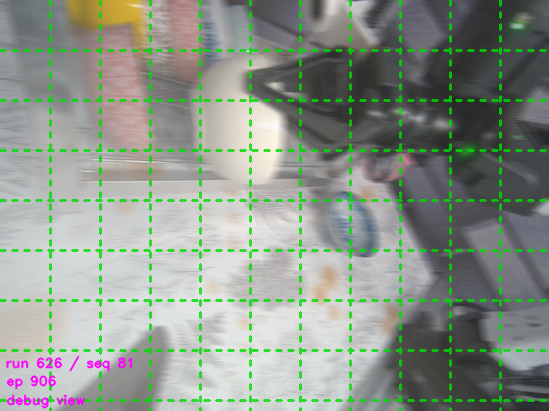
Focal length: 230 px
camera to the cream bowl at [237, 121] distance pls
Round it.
Its depth is about 0.18 meters.
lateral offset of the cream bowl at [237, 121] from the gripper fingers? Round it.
It comes to 0.03 meters to the left.
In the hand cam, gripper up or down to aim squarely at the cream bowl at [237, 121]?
Up.
